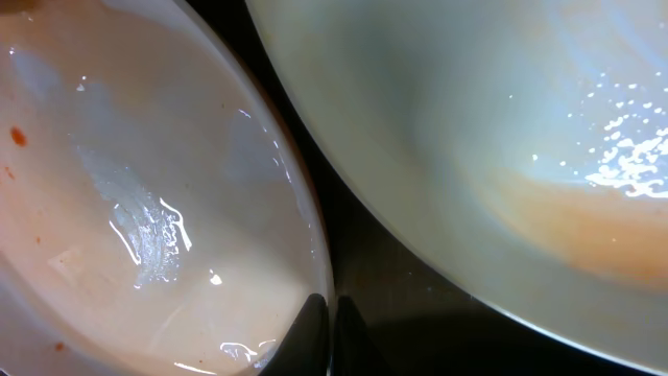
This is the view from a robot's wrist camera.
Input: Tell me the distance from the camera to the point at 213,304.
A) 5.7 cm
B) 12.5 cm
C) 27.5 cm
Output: B) 12.5 cm
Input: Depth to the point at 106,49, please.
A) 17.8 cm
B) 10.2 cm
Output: B) 10.2 cm
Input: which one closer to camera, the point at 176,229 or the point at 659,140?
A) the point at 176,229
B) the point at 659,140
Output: B) the point at 659,140
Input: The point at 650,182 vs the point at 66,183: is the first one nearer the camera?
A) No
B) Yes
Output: B) Yes
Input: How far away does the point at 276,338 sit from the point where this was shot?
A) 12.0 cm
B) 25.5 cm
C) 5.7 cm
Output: A) 12.0 cm
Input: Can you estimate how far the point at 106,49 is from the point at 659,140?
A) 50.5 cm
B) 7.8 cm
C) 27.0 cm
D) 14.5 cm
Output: D) 14.5 cm
